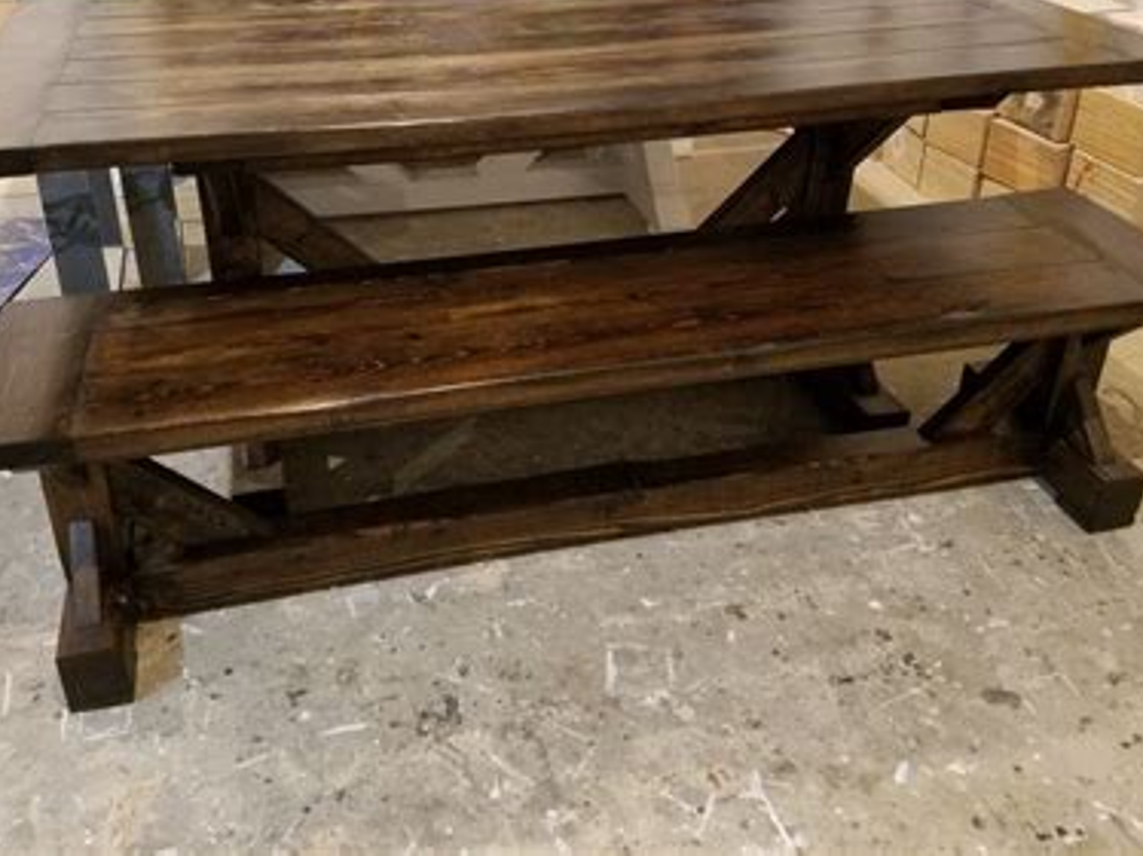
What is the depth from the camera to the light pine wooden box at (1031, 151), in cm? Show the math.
Edges: (984, 146), (1065, 179)
Physical span across the line of sight ≈ 21.2 cm
Span in the image = √((1065 − 984)² + (179 − 146)²) = 87 px
Focal length ≈ 1090 px
Distance = focal length × physical span / span in the image = 1090 × 21.2 / 87 = 265.6 cm
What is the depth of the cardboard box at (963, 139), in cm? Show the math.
Edges: (923, 136), (986, 136)
Physical span across the line of sight ≈ 16.2 cm
Span in the image = 986 − 923 = 63 px
Distance = focal length × physical span / span in the image = 1090 × 16.2 / 63 = 280.3 cm
